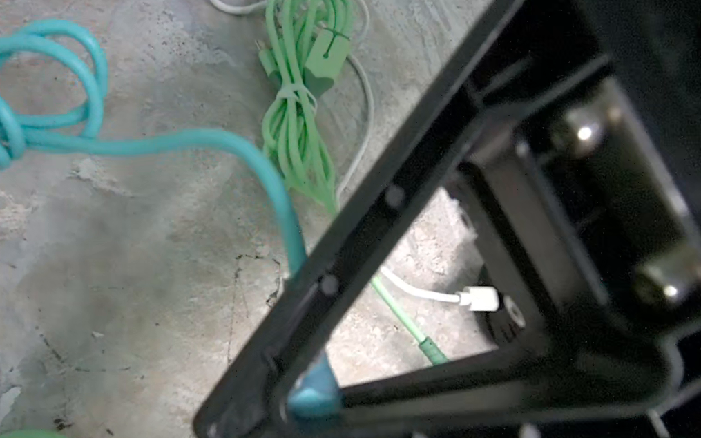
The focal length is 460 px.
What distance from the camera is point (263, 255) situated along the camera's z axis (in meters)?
0.188

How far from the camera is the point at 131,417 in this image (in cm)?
14.4

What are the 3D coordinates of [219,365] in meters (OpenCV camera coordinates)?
(-0.049, 0.051, 0.163)

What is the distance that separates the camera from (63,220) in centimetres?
16.1

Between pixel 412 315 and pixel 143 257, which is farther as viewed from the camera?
pixel 412 315

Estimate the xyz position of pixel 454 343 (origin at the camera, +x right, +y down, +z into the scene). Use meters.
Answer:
(0.047, 0.054, 0.211)

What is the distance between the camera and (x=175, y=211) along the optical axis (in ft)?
0.591

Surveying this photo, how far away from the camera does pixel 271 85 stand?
22.6 centimetres

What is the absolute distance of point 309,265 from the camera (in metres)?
0.071

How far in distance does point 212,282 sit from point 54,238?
0.056 meters

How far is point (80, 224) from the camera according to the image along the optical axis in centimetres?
16.3

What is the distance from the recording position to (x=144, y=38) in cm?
20.6

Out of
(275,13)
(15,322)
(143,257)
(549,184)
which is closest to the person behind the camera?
(549,184)

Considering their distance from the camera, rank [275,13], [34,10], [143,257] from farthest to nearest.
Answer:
[275,13] > [34,10] > [143,257]

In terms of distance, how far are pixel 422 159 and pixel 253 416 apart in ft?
0.152

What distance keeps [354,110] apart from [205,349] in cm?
13.6

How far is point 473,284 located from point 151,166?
15.5 centimetres

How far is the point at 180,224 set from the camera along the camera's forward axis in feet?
0.586

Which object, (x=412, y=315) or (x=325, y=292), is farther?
(x=412, y=315)

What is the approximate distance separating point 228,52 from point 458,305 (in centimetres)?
15.5

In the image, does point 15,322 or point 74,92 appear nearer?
point 15,322

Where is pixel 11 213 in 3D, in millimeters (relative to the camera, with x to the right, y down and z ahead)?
(-117, -1, 154)

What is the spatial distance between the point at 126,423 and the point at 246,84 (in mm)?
145
